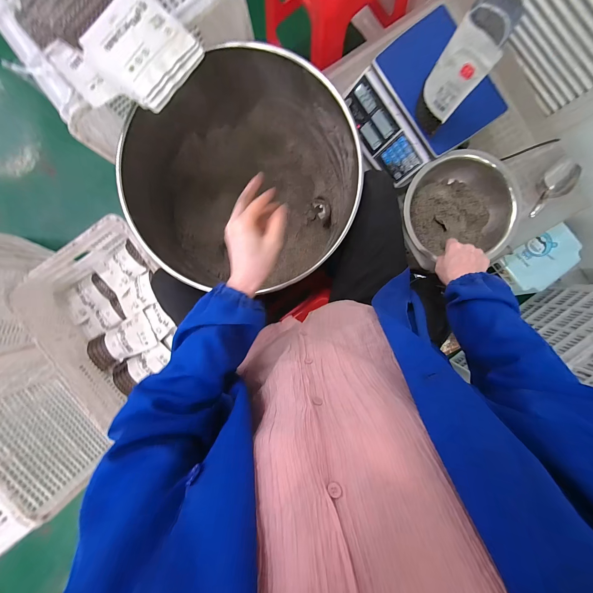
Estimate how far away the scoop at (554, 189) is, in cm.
65.4
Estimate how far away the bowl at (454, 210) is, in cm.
65.6
